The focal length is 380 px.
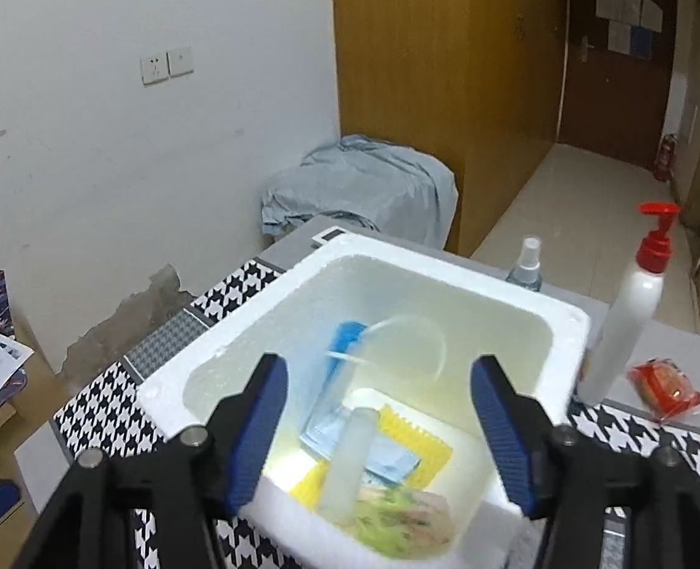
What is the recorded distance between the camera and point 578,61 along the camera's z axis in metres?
2.526

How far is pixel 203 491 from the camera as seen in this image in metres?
0.065

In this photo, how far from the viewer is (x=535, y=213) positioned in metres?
2.087

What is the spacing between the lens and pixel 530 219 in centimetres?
203.7

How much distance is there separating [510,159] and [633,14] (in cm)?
223.2

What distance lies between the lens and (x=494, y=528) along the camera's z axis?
0.103 m

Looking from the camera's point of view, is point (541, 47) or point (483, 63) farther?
point (541, 47)

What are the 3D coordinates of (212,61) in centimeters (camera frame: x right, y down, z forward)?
(-44.2, -68.1, 97.1)

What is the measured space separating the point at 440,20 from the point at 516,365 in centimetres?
128.5

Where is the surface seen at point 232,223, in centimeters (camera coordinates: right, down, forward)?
(-42.6, -21.6, 130.4)

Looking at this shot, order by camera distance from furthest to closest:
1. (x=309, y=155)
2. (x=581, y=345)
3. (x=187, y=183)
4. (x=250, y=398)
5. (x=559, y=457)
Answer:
(x=309, y=155) > (x=187, y=183) > (x=581, y=345) > (x=250, y=398) > (x=559, y=457)

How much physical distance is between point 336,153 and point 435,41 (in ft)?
1.986

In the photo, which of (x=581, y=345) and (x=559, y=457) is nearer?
(x=559, y=457)

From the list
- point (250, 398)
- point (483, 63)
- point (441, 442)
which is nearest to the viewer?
point (250, 398)

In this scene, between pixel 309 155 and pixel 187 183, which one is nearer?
pixel 187 183

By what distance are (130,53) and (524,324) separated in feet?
3.627

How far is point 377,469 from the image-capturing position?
246mm

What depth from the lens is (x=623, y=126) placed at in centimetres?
258.4

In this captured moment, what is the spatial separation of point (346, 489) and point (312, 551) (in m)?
0.133

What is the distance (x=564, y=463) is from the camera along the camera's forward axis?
0.064 metres

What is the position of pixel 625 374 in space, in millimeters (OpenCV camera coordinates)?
(287, 101, 313)

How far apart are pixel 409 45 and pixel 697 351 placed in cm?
130.2

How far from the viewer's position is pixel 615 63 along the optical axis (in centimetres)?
230.9
